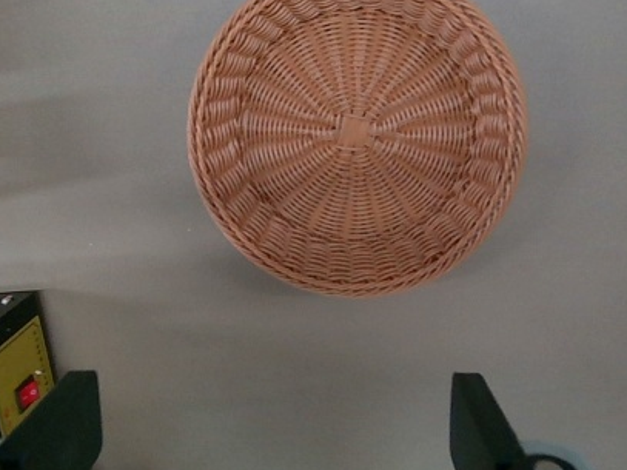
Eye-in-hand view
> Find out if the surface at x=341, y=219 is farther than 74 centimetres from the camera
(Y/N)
N
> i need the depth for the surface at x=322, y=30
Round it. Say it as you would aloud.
fifty-three centimetres
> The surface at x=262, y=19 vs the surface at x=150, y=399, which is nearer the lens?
the surface at x=262, y=19
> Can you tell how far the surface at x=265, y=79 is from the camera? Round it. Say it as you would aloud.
fifty-four centimetres
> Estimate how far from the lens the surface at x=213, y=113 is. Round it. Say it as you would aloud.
fifty-three centimetres
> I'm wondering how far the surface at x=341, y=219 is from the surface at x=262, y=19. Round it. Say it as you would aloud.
twenty centimetres
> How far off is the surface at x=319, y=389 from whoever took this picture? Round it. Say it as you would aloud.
sixty-five centimetres
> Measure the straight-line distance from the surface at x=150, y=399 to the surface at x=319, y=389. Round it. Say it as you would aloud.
nineteen centimetres
